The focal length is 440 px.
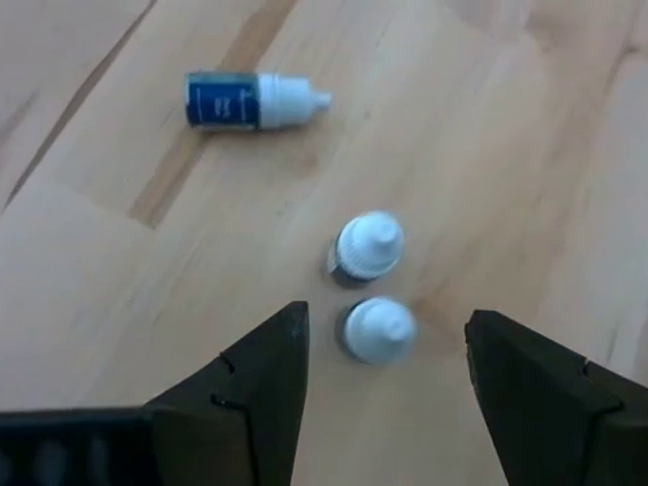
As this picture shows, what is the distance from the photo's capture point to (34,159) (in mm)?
149

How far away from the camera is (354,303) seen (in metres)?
0.150

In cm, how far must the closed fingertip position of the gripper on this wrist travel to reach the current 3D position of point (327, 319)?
4.3

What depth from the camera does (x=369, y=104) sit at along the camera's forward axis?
0.546ft

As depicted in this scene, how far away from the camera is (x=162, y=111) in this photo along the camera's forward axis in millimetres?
157

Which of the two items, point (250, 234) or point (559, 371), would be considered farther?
point (250, 234)

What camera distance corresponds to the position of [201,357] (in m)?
0.142

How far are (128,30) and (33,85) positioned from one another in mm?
37

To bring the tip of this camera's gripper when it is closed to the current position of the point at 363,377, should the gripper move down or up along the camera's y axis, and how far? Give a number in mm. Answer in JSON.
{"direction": "down", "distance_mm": 25}

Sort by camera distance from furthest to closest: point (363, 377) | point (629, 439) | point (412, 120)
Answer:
point (412, 120)
point (363, 377)
point (629, 439)

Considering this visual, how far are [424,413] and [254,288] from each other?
7.1 cm

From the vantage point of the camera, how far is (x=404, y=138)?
0.542 feet

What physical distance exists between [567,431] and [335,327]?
3.56 inches

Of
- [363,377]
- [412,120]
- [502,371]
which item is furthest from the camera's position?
[412,120]

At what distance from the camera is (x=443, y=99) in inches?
6.71

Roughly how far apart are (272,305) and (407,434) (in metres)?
0.062

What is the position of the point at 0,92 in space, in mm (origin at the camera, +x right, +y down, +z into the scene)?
(-107, -50, 152)

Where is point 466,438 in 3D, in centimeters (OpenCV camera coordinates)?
(4.9, 6.6, 14.5)

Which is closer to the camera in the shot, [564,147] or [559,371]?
[559,371]

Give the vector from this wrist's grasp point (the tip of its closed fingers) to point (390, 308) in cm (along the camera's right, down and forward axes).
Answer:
(0.0, -0.3, 0.2)

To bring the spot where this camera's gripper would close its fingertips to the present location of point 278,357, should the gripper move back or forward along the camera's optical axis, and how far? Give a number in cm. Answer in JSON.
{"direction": "back", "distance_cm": 3.4}

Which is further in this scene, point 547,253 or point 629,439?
point 547,253

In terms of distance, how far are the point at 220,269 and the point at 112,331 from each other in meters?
0.038

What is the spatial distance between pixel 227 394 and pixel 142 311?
0.091 meters

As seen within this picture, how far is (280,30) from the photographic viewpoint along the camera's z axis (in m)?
0.169

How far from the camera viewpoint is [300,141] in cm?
16.0

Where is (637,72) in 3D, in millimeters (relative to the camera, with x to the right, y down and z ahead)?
(140, -76, 184)
